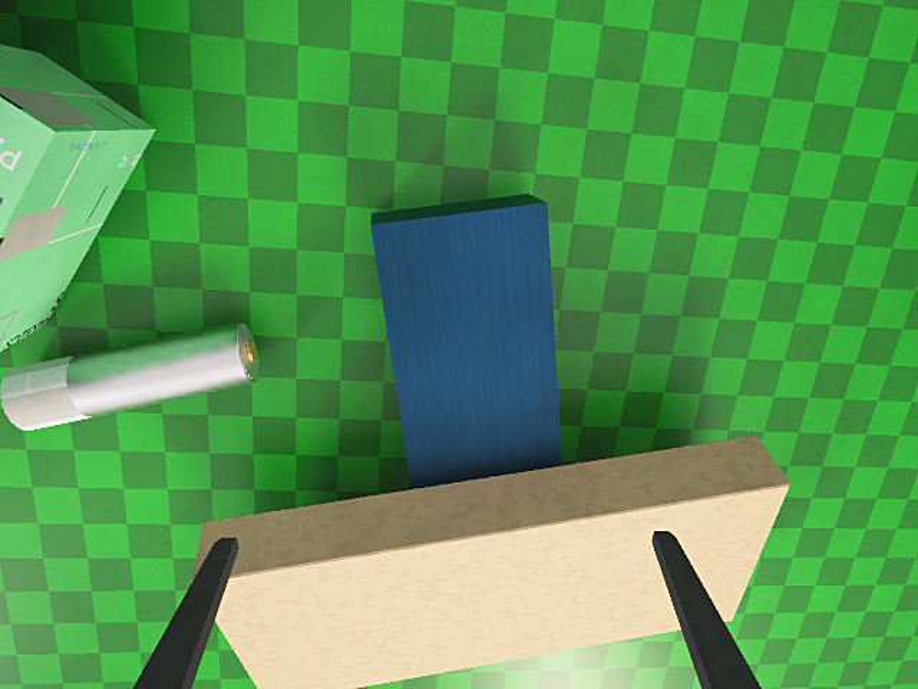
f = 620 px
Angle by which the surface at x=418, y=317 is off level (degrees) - 0°
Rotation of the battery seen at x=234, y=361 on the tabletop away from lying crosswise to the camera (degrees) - 10°
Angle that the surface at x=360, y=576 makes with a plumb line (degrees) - 71°
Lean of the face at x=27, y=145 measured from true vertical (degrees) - 90°
